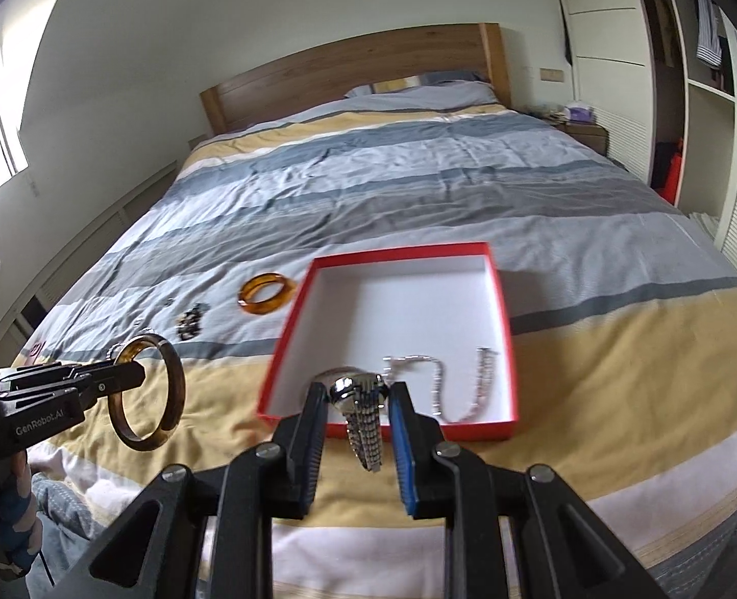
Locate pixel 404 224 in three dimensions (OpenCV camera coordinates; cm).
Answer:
(5.6, -11.6, 47.4)

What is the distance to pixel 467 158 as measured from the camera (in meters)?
0.68

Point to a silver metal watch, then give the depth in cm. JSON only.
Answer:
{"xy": [363, 425], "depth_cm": 11.2}

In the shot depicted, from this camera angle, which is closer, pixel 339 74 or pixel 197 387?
pixel 197 387

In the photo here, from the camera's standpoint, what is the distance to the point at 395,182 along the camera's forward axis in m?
0.63

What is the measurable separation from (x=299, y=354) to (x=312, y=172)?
26.48 inches

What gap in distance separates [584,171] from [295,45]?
1730 mm

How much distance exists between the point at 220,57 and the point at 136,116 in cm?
69.1

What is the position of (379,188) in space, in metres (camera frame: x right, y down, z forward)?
(0.025, -0.231, 0.622)

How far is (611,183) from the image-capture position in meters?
0.47

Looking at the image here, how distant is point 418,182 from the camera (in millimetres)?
604

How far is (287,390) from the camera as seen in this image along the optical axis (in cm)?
28.3

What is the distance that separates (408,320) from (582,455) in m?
0.22

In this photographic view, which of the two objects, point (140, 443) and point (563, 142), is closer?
point (140, 443)

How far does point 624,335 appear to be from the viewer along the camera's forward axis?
23.1 cm

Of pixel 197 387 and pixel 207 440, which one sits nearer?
pixel 207 440

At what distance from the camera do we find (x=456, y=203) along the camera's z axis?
0.50m

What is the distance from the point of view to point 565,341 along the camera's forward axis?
0.25 m
